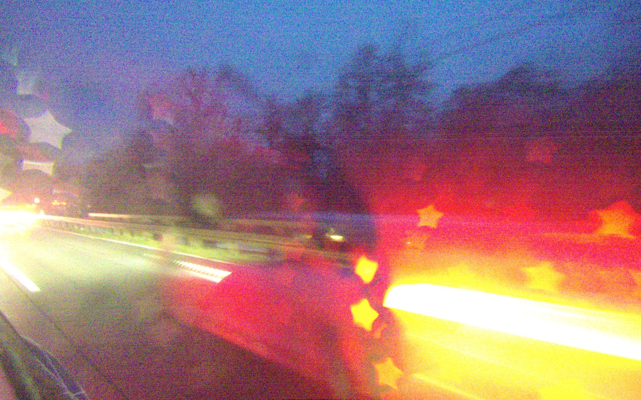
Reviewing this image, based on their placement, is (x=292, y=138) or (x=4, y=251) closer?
(x=4, y=251)

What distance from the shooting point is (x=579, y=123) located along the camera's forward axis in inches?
656

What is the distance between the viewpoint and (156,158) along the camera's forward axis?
59843 mm

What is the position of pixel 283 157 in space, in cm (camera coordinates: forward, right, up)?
(5586, -530, 674)

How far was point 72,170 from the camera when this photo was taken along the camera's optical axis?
36.2m

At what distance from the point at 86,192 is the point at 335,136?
3195 cm

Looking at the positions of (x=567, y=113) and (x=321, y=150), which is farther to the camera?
(x=321, y=150)

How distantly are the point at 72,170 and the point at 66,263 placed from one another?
34185 millimetres

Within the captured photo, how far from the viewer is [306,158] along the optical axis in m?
59.1

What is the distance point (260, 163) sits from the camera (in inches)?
2039

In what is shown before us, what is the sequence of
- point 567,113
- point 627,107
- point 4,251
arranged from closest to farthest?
1. point 4,251
2. point 627,107
3. point 567,113

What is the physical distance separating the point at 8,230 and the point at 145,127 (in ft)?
141

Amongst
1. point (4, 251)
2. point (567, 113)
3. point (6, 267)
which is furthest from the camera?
point (567, 113)

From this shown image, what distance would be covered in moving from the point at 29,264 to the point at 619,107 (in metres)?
23.8

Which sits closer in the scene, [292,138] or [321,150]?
[292,138]

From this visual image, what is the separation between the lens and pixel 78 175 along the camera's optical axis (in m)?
36.5

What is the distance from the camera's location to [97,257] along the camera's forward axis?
992 cm

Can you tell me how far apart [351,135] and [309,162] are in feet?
24.6

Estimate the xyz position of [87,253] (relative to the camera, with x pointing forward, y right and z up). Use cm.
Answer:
(1073, -734, -173)

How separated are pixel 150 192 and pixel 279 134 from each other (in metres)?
30.4

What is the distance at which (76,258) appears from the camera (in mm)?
9702

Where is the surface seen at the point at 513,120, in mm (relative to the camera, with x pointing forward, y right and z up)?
(21845, 12999, 5031)

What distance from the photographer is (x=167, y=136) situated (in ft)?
192
